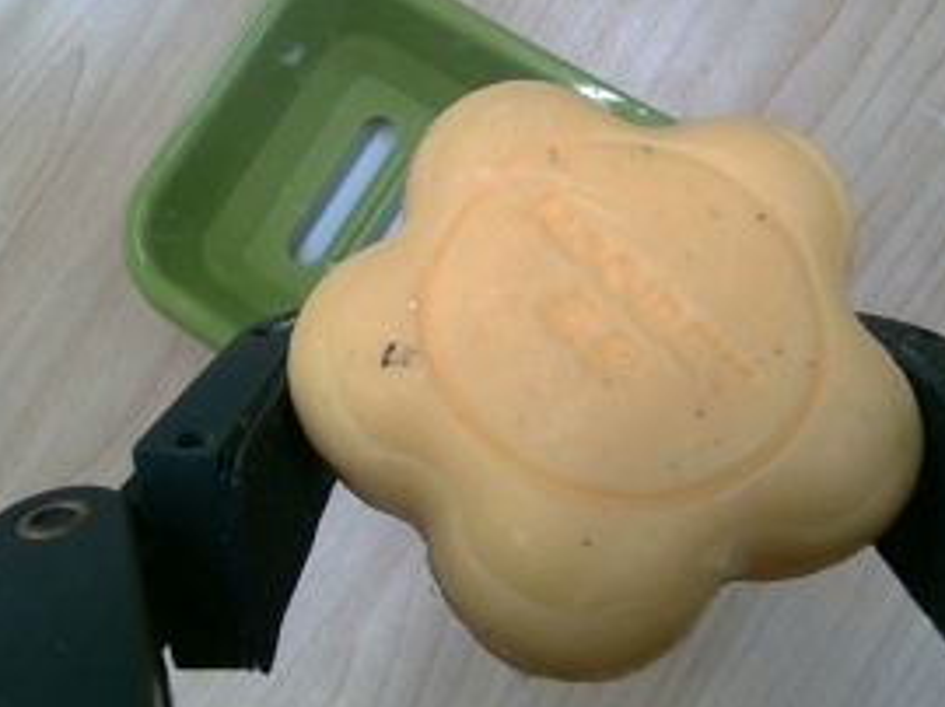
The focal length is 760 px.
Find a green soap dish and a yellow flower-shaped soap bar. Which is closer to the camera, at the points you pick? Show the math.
Green soap dish: pixel (274, 180), depth ≈ 18.4 cm
Yellow flower-shaped soap bar: pixel (600, 386), depth ≈ 6.1 cm
Compare the depths: 6.1 < 18.4
Closer: yellow flower-shaped soap bar
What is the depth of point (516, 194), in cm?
6.7
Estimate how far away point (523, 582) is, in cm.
6.0
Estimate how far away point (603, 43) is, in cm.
19.8
